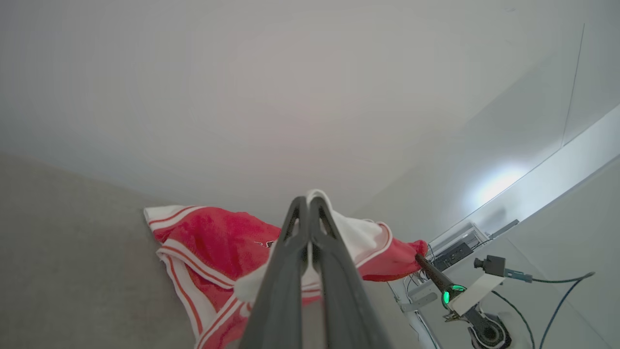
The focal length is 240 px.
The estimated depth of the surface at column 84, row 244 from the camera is 25.8 centimetres.
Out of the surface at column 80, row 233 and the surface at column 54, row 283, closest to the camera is the surface at column 54, row 283.
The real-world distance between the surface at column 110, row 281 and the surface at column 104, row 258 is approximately 3.0 centimetres.
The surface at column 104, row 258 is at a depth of 26.2 centimetres.
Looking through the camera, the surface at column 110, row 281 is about 24.8 centimetres away.
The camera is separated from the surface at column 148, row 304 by 25.7 centimetres.
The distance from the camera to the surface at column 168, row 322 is 25.7 centimetres.
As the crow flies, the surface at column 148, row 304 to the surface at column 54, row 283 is 8.8 centimetres.
